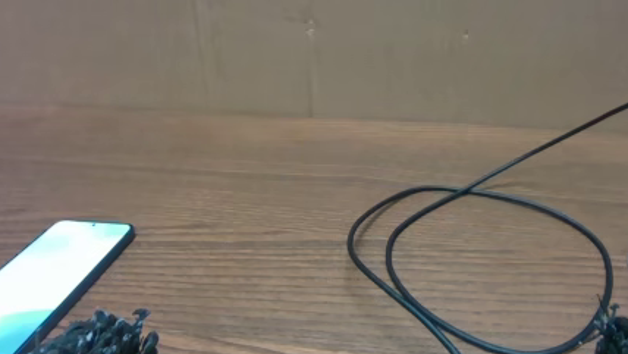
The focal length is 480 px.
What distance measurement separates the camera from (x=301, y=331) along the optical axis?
32.4 centimetres

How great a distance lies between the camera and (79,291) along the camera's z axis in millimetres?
368

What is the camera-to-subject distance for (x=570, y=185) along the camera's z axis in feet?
1.484

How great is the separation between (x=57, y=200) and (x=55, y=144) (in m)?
0.144

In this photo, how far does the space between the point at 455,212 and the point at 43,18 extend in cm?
59.9

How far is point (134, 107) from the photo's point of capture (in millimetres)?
702

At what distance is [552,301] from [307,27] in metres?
0.420

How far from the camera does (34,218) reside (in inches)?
18.48

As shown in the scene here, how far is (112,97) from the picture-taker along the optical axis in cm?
70.6

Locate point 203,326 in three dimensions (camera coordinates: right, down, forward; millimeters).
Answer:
(-74, 102, 335)

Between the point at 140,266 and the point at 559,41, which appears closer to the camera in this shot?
the point at 140,266

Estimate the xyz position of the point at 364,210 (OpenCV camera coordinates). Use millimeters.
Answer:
(48, 31, 440)

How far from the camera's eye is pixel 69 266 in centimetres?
38.8

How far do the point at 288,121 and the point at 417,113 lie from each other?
16.9 centimetres

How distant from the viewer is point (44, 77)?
2.357 feet

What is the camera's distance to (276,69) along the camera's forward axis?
62.4 cm

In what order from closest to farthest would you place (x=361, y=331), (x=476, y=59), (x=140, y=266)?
(x=361, y=331) → (x=140, y=266) → (x=476, y=59)

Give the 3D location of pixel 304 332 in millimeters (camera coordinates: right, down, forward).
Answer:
(-5, 104, 323)

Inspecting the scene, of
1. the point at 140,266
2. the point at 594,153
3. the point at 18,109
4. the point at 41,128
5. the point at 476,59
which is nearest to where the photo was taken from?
the point at 140,266

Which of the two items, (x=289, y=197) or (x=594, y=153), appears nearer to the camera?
(x=289, y=197)

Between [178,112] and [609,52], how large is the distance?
1.816 ft

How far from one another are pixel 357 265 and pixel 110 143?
37.6 centimetres

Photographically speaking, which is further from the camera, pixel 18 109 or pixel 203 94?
pixel 18 109
